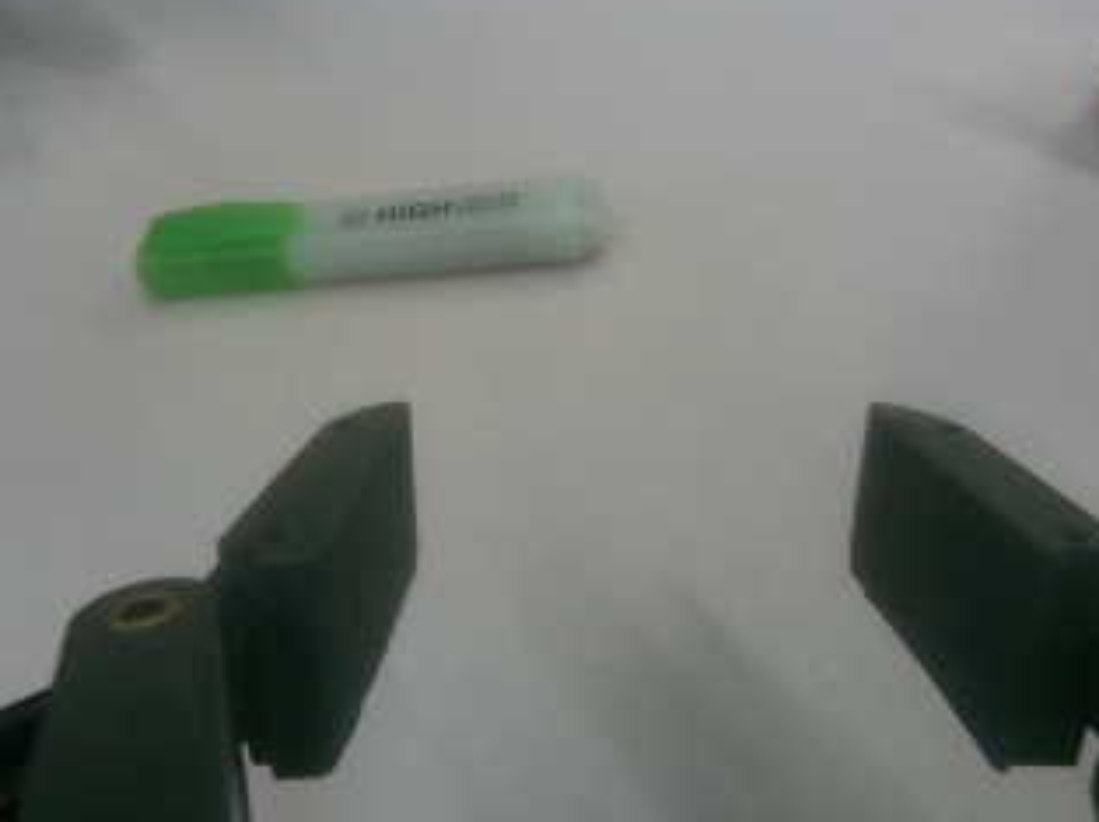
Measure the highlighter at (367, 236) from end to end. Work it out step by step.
Physical span ≈ 12.3 cm
Edges: (139, 255), (607, 217)
Span in pixels = sqrt((607 - 139)^2 + (255 - 217)^2) = 470 px
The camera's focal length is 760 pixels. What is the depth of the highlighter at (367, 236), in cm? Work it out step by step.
Distance = focal length * physical span / span in pixels = 760 * 12.3 / 470 = 19.9 cm
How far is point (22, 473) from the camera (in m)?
0.170
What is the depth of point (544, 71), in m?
0.268
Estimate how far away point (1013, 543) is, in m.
0.069
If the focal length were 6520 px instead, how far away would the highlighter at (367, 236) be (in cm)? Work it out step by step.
Distance = focal length * physical span / span in pixels = 6520 * 12.3 / 470 = 170.6 cm
